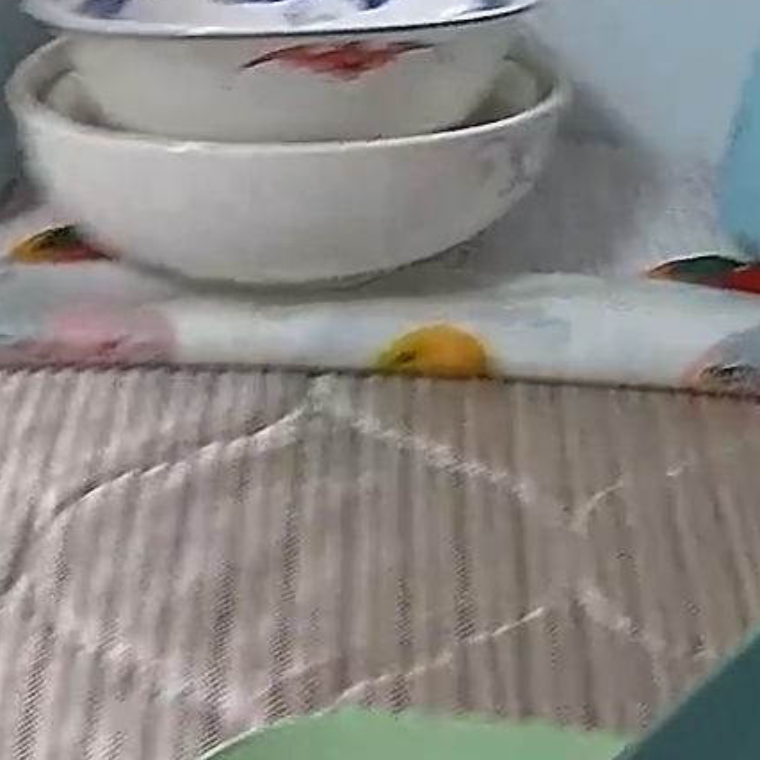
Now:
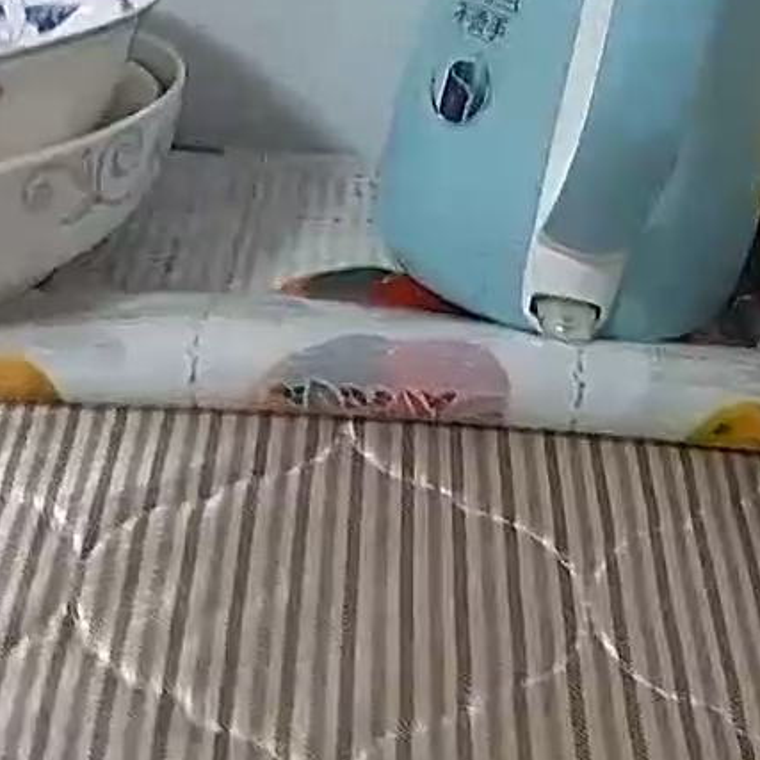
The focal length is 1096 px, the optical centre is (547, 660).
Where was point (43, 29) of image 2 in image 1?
[374, 4]
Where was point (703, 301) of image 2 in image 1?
out of view
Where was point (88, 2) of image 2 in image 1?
out of view
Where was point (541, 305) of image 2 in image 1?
out of view
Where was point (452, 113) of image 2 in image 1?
out of view
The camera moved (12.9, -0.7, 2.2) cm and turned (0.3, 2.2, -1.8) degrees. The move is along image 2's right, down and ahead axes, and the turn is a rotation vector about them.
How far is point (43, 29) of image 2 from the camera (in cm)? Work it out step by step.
Same point in image 1: (374, 4)
Lens distortion: too large to triangulate
Depth ≈ 35.7 cm
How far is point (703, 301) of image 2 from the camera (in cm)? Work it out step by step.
Same point in image 1: out of view, so can't triangulate
Depth ≈ 39.3 cm
